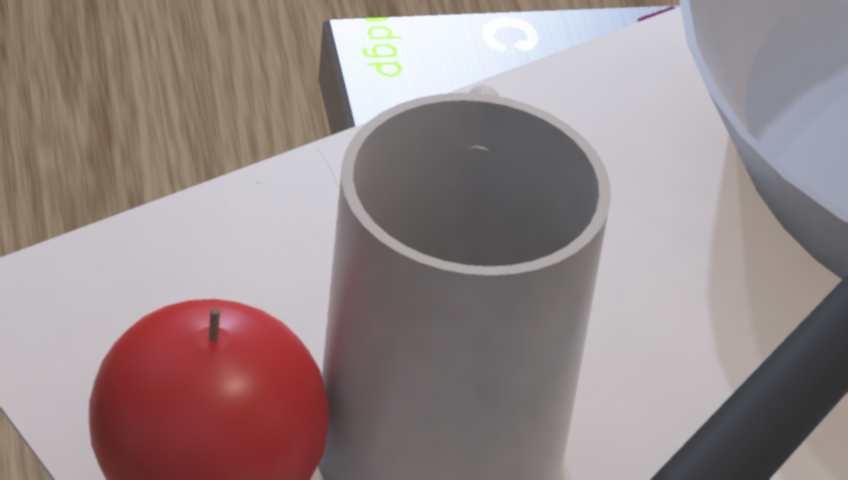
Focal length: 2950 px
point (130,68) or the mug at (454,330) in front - the mug at (454,330)
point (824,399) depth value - 768 mm
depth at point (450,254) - 806 mm
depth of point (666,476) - 721 mm
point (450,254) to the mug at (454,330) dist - 74 mm
